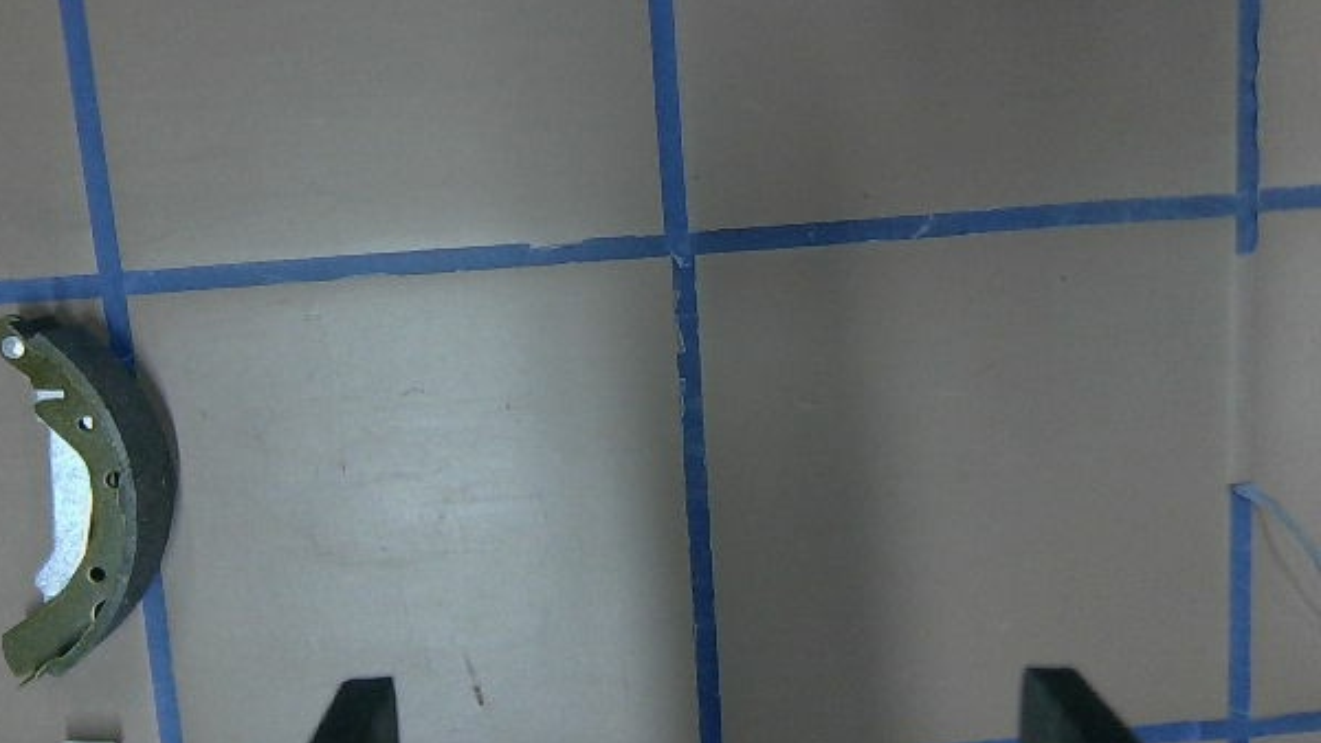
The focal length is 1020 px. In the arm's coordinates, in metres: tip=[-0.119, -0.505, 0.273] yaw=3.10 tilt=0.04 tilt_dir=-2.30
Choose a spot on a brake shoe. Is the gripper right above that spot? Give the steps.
Brake shoe: pixel (100, 491)
Spot straight below the gripper: (642, 408)
Offset right in the image ≈ -0.225 m
Offset up in the image ≈ -0.026 m
Image right, in the arm's axes = (cos(yaw), sin(yaw)) = (cos(3.10), sin(3.10)) = (-0.999, 0.042)
Image up, in the arm's axes = (-sin(yaw), cos(yaw)) = (-0.042, -0.999)
Move = offset right · image right + offset up · image up = -0.225 · (-0.999, 0.042) + (-0.026) · (-0.042, -0.999) = (0.226, 0.017) m
New position = tip + move = (-0.119, -0.505) + (0.226, 0.017) = (0.107, -0.488) m
Length of the move = √(0.226² + 0.017²) = 0.227 m
Lined up (within 0.02 m)? 0.227 ≥ 0.02, so no
